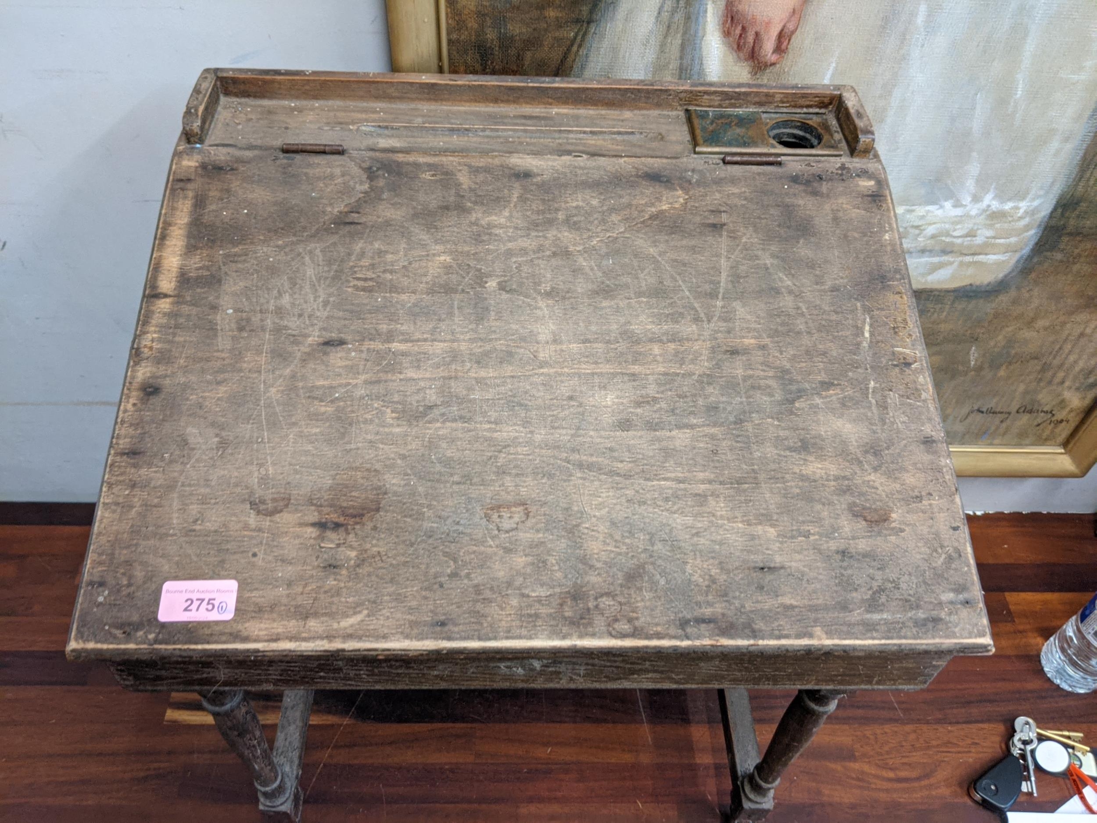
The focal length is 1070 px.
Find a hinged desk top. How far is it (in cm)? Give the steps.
Location: (529, 400)
Edges: (127, 373), (937, 426)
Apparent span = sqrt((937 - 127)^2 + (426 - 373)^2) = 812 px
Real span: about 53.5 cm
Distance = focal length * real span / apparent span = 1070 * 53.5 / 812 = 70.5 cm
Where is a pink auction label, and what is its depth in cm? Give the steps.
Location: (196, 600)
Edges: (160, 604), (235, 597)
Apparent span = sqrt((235 - 160)^2 + (604 - 597)^2) = 75 px
Real span: about 4.5 cm
Distance = focal length * real span / apparent span = 1070 * 4.5 / 75 = 64.2 cm
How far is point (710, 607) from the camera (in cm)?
65.4
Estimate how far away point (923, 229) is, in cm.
98.8
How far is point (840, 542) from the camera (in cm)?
67.4
